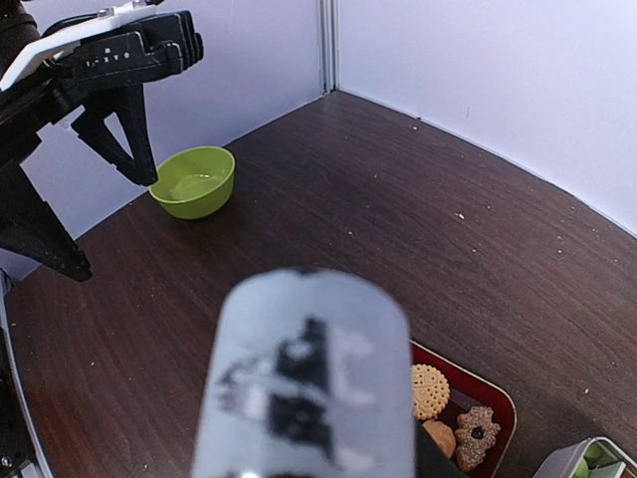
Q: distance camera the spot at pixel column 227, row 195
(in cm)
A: 39.9 cm.
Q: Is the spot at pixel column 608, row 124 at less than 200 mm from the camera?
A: No.
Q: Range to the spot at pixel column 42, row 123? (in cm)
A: 13.3 cm.
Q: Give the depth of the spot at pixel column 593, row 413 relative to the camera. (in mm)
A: 217 mm.
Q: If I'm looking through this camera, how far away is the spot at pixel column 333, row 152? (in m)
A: 0.493 m.
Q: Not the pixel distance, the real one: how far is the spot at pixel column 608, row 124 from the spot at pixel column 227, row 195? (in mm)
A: 534 mm.
